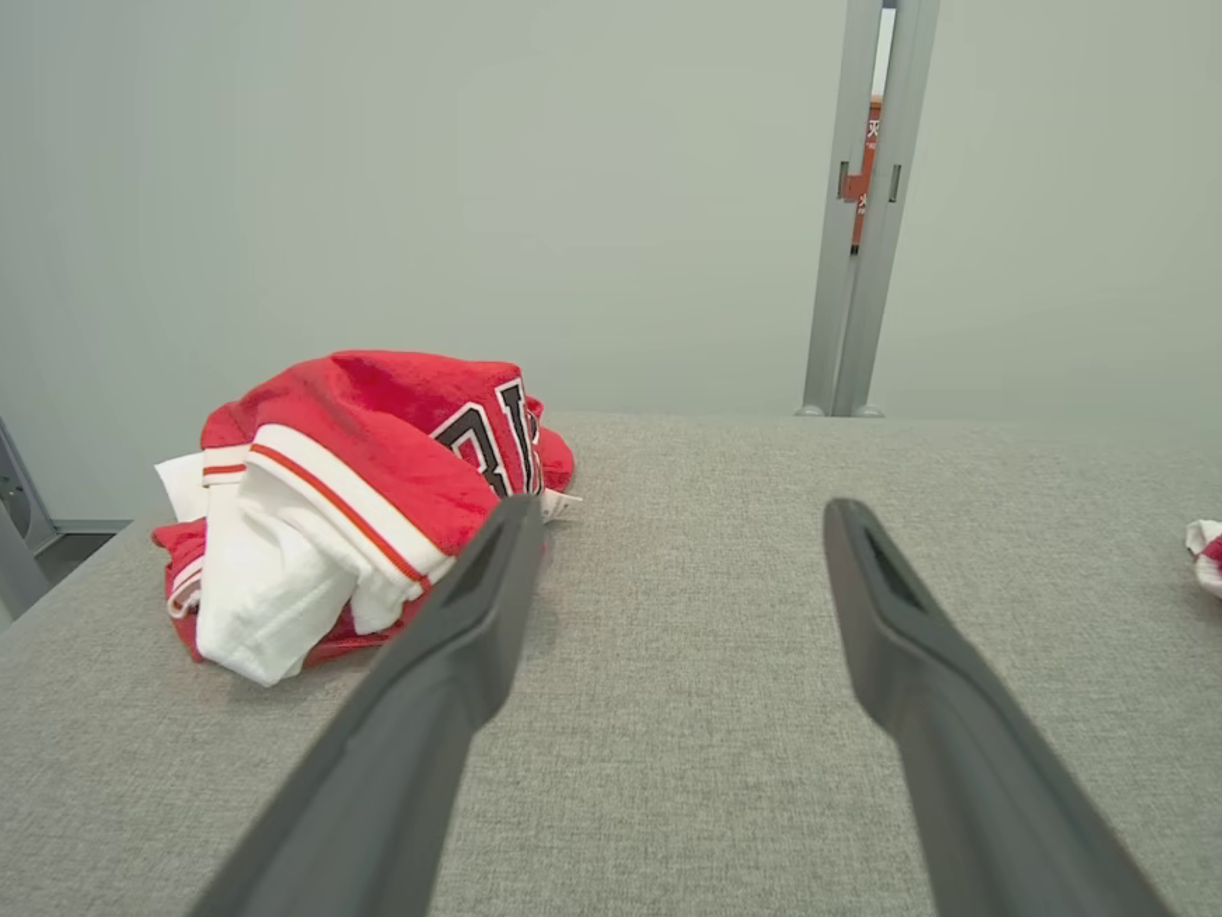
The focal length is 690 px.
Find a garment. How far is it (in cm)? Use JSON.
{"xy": [346, 478], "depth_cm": 24.3}
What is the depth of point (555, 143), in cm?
65.7
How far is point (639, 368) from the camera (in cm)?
77.0
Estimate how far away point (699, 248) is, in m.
0.708
